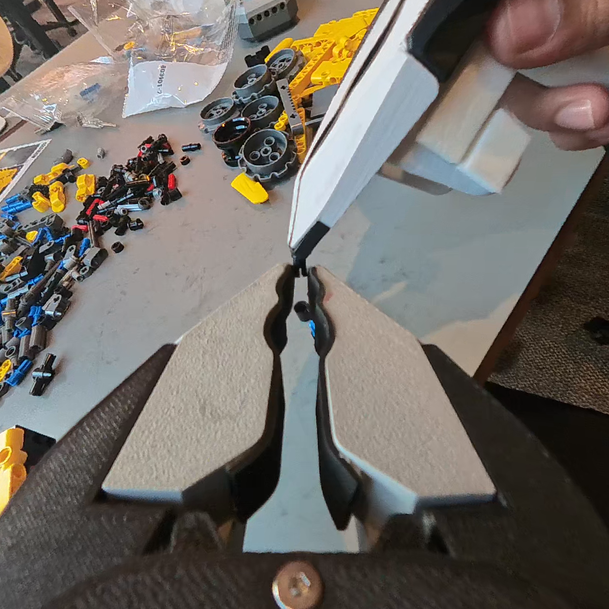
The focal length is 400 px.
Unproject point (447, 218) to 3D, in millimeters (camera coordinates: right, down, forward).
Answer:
(73, -44, 207)

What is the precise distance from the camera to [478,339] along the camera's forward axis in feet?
0.544

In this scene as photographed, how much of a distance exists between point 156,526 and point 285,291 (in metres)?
0.071

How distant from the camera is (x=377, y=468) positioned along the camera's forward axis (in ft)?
0.223

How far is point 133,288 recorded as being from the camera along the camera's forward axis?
0.252 meters

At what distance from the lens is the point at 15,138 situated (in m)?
0.472

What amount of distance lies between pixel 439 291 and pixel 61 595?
0.550 feet

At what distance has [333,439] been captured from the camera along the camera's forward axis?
0.238ft

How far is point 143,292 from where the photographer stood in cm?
24.7

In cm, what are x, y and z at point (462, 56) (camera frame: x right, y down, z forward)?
(4.1, -6.5, 10.5)

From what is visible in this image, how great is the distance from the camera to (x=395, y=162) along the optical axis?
0.128m

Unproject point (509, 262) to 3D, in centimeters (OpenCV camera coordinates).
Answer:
(9.2, -1.9, 18.1)

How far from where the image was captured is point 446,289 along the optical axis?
184 mm

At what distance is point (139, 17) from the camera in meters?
0.406
